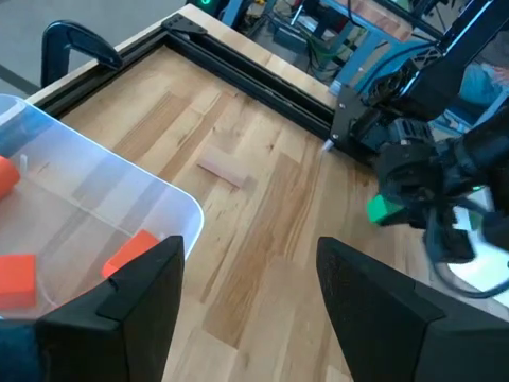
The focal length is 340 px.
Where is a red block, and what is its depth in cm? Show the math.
Location: (9, 292)
Opposite edges: (9, 255), (9, 308)
Apparent size = 308 - 255 = 53 px
Actual size ≈ 3.7 cm
Depth = focal length · actual size / apparent size = 340 · 3.7 / 53 = 23.7 cm
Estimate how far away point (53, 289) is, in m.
0.271
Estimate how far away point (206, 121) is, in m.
0.474
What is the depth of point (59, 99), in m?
0.378
